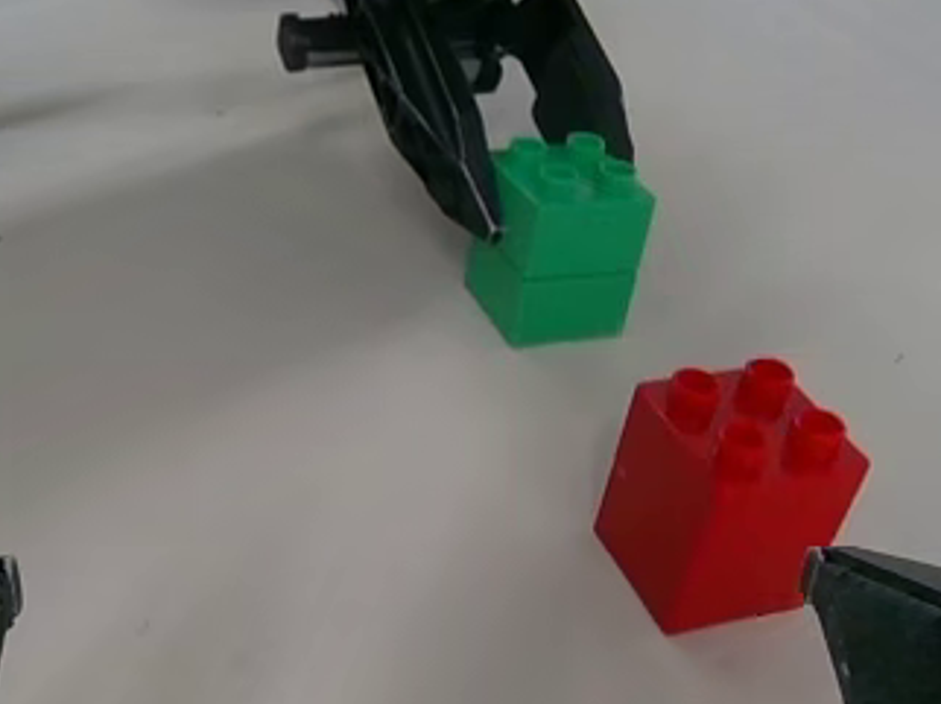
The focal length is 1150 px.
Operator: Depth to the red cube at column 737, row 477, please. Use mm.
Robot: 194 mm.
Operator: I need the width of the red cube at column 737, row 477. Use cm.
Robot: 5.2 cm.
